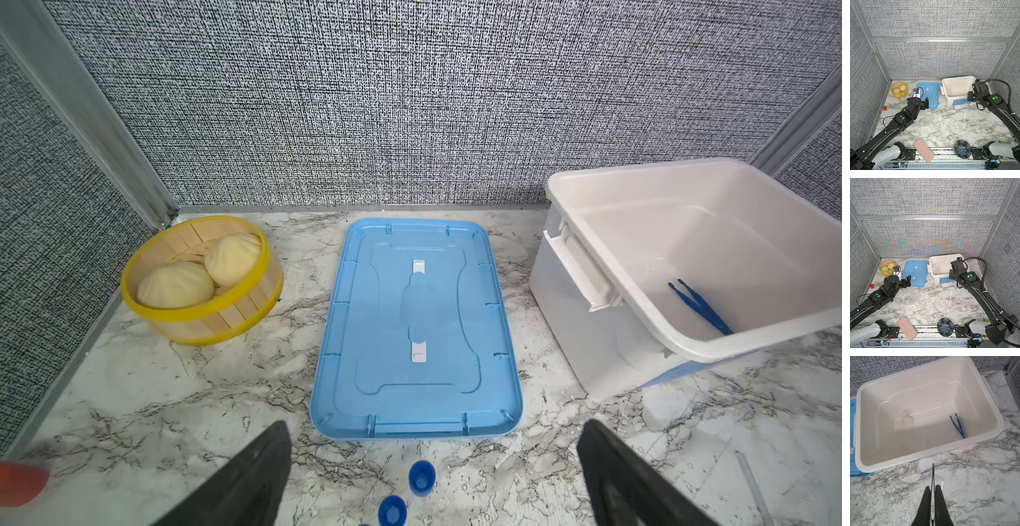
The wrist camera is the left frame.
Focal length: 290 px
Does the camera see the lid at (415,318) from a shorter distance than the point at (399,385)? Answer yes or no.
No

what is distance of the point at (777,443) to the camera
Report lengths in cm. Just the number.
35.3

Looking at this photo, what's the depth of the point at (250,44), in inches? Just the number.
16.1

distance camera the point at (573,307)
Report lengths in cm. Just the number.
35.5

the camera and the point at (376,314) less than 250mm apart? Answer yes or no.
No

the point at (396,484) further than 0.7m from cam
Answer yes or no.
No

